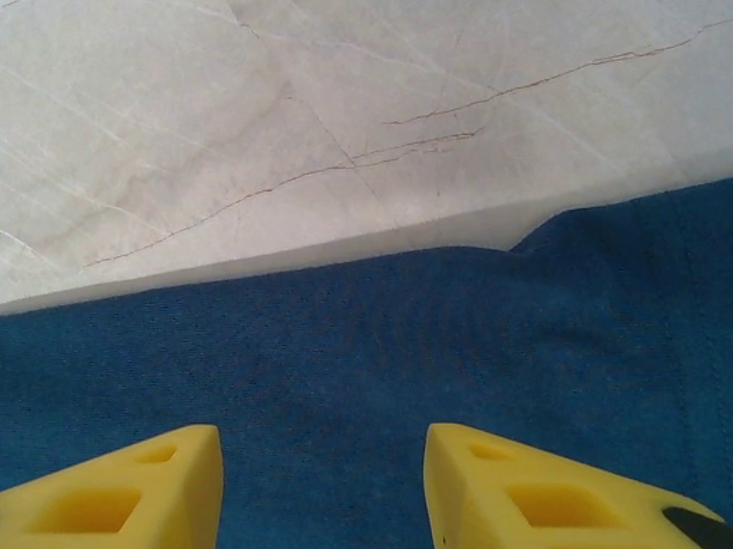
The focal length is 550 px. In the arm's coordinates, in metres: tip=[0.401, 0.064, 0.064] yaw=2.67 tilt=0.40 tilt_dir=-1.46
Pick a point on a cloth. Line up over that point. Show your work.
Cloth: at (335, 328)
Going straight down, the gripper lands at: (365, 358)
Gap right in the picture ≈ -0.007 m
Gap up in the picture ≈ 0.008 m
Picture right, in the arm's axes = (cos(yaw), sin(yaw)) = (cos(2.67), sin(2.67)) = (-0.891, 0.454)
Picture up, in the arm's axes = (-sin(yaw), cos(yaw)) = (-0.454, -0.891)
Move = gap right × picture right + gap up × picture up = -0.007 × (-0.891, 0.454) + 0.008 × (-0.454, -0.891) = (0.003, -0.010) m
Goal = tip + move = (0.401, 0.064) + (0.003, -0.010) = (0.404, 0.054) m
Distance to move = √(0.003² + (-0.010)²) = 0.010 m
Already lined up (within 0.02 m)? 0.010 < 0.02, so yes
